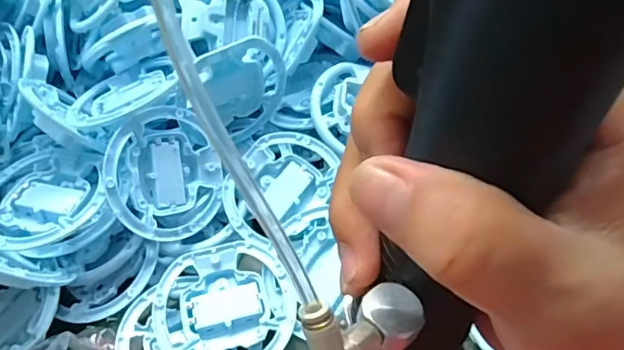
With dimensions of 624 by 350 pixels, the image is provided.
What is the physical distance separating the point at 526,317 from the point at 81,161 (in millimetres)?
385

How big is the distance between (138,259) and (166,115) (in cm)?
12.2

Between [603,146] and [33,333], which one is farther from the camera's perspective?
[33,333]

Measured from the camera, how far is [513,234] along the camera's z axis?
0.10 m

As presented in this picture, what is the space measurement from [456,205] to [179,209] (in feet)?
1.11

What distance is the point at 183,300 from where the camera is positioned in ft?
1.26

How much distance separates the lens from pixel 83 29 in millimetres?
442

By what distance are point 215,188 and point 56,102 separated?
0.518 feet

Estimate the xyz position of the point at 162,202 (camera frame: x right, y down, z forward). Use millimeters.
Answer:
(-121, 23, 402)

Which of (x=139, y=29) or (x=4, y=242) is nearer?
(x=4, y=242)

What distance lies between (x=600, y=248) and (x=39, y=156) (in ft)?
1.38

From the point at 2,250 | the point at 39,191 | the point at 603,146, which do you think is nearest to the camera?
the point at 603,146

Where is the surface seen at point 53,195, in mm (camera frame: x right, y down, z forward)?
(-207, 17, 391)

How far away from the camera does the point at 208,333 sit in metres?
0.38

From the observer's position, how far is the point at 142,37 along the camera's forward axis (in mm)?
428

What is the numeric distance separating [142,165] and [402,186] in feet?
1.08

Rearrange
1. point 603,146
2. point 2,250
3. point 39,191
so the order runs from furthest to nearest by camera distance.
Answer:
1. point 39,191
2. point 2,250
3. point 603,146

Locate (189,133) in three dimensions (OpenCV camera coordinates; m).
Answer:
(-0.106, -0.036, 0.429)

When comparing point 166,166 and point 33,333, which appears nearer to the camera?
point 33,333

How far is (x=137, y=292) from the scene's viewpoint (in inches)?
15.47

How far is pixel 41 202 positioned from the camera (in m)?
0.38

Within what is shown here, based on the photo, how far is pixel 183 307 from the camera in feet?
1.25

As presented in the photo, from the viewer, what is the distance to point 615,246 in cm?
11.5
